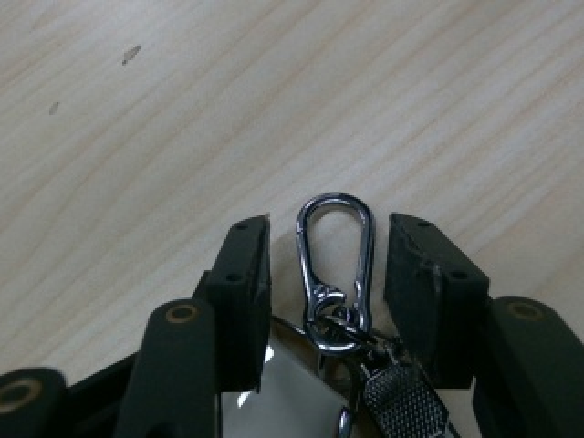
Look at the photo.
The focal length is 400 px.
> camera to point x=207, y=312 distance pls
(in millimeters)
68 millimeters
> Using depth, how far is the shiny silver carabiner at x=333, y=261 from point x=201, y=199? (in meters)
0.046 meters
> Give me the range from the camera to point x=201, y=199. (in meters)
0.125 meters
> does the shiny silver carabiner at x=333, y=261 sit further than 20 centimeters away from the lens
no
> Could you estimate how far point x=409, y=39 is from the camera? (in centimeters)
12.7 centimeters
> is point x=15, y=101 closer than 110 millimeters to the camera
no
